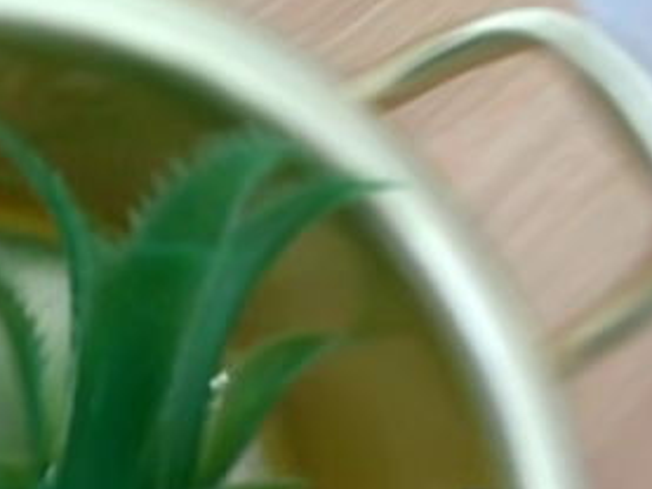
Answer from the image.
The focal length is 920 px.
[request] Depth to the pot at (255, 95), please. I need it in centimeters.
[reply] 12.2 centimeters.
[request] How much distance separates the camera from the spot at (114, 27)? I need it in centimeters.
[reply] 11.5 centimeters.
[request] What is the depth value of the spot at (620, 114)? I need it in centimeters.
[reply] 25.2 centimeters.
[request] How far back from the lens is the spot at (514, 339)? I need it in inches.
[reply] 5.1 inches.
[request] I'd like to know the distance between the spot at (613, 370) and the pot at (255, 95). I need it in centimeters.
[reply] 14.9 centimeters.
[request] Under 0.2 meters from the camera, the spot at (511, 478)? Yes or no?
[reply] Yes.
